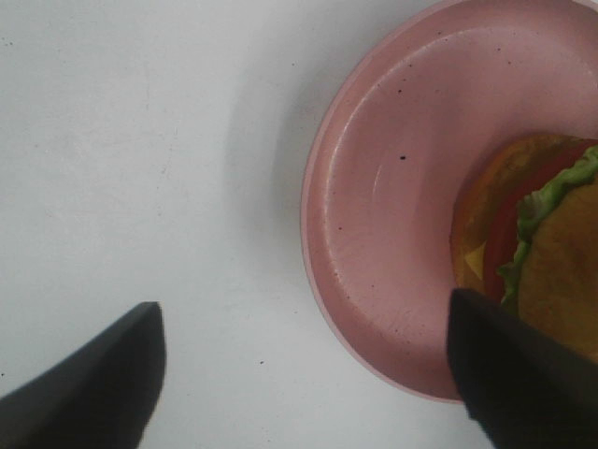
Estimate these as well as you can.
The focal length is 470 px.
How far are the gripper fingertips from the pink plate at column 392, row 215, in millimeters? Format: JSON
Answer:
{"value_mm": 128}
